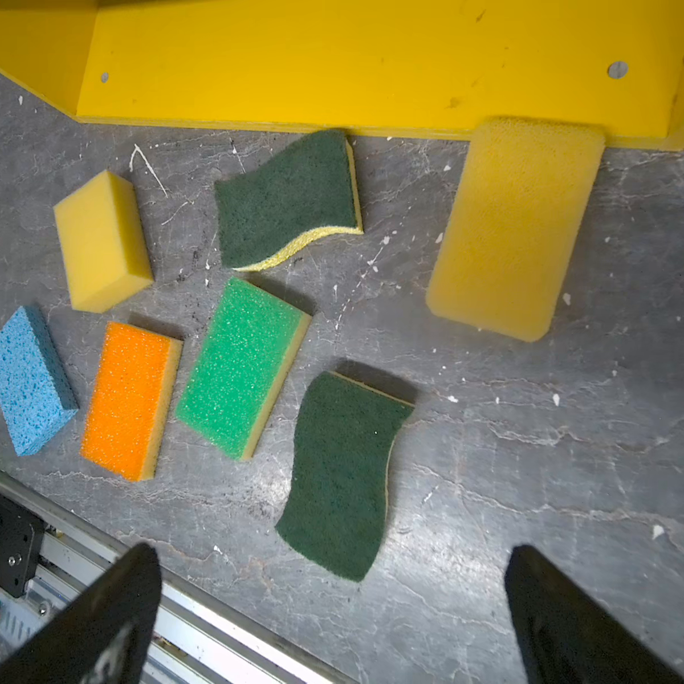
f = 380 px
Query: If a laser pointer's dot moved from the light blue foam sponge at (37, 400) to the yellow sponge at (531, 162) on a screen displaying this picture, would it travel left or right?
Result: right
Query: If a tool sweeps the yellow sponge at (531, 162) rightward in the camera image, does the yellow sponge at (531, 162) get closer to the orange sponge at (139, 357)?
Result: no
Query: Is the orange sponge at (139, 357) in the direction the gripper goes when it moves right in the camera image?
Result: no
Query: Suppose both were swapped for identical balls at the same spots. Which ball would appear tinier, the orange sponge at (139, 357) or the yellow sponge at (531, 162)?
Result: the orange sponge
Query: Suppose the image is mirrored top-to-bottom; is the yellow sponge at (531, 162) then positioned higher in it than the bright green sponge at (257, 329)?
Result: no
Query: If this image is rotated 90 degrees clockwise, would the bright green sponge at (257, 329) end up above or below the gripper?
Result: above
